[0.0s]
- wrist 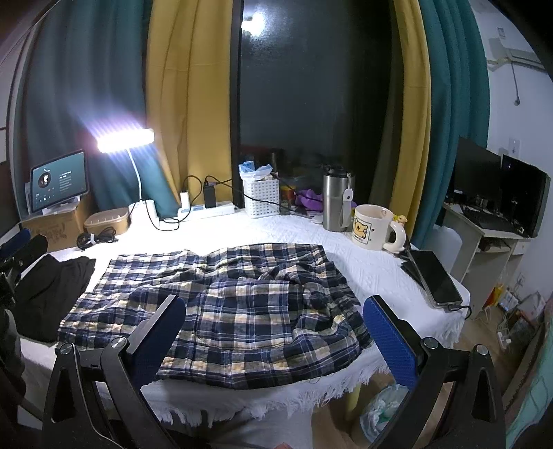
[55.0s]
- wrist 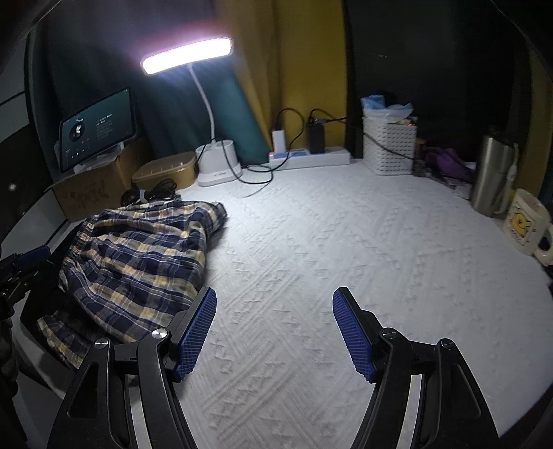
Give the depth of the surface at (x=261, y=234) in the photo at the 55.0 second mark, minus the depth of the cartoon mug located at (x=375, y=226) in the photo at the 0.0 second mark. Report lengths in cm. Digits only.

-13

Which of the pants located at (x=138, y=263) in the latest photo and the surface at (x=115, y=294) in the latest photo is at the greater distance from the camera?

pants located at (x=138, y=263) in the latest photo

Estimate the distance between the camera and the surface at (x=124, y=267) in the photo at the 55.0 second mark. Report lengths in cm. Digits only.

21

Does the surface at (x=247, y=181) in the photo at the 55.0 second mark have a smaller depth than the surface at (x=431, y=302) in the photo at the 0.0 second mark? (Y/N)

N

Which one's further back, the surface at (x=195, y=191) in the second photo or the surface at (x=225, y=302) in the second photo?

surface at (x=195, y=191) in the second photo

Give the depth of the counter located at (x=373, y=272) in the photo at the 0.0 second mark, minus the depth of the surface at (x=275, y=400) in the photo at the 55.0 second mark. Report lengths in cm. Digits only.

25

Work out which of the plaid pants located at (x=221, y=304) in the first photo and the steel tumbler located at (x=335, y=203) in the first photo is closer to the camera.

plaid pants

